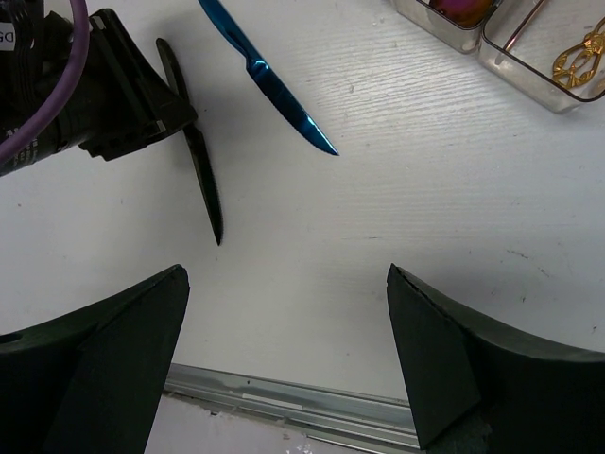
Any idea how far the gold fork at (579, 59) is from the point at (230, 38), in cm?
28.0 cm.
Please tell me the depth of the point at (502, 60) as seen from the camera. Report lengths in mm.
254 mm.
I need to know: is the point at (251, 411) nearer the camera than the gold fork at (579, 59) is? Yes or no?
No.
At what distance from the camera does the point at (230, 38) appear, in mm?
343 mm.
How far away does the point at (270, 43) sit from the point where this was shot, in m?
0.332 m.
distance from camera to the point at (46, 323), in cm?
8.4 cm.
